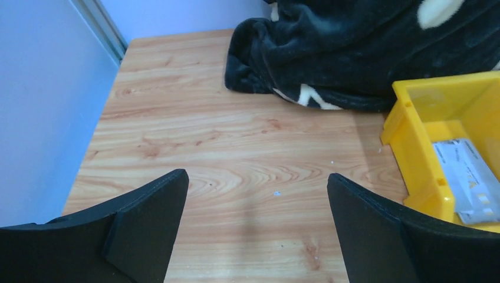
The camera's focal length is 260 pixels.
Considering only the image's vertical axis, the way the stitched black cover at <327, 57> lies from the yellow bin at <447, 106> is up.
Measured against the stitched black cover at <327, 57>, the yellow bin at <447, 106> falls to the right in the image.
